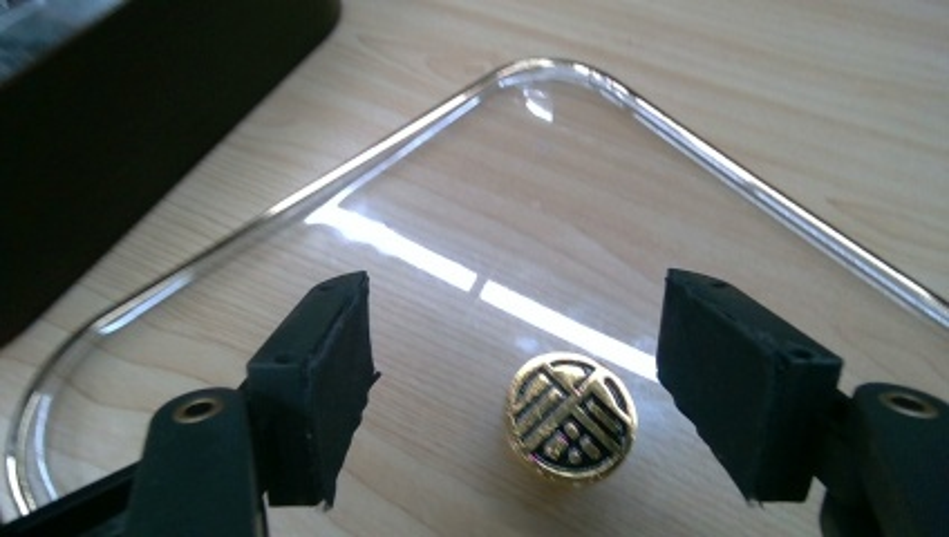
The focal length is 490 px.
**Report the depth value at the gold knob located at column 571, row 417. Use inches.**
Roughly 4.9 inches.

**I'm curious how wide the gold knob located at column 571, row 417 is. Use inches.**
Roughly 1.3 inches.

